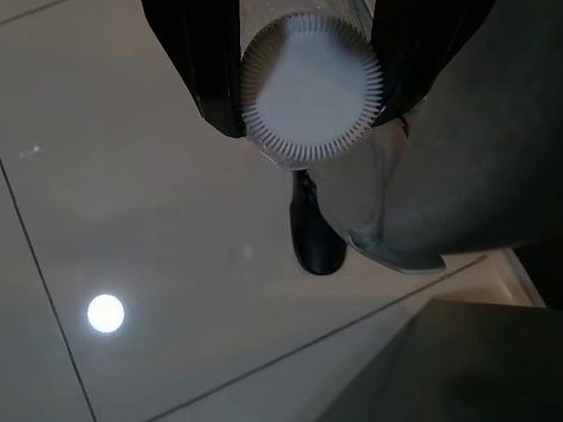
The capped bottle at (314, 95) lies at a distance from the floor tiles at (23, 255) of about 23.2 inches.
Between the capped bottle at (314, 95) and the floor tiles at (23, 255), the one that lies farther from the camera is the floor tiles.
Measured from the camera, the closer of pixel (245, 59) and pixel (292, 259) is pixel (245, 59).
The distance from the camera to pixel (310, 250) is 22.5 inches.
